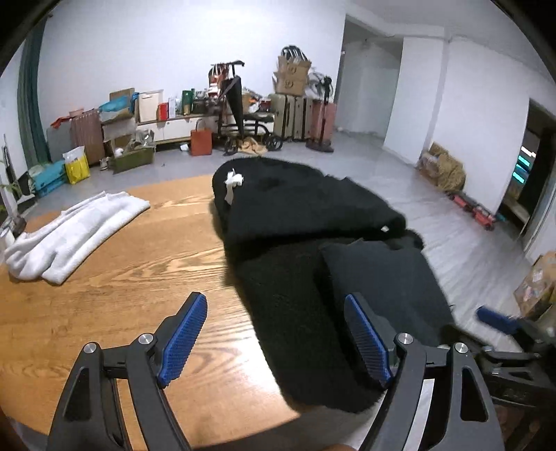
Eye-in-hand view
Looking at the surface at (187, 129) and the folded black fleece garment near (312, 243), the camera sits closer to the folded black fleece garment near (312, 243).
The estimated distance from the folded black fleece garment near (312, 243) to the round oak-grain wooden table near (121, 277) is 361 mm.
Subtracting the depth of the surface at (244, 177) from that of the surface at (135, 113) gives 1250 mm.
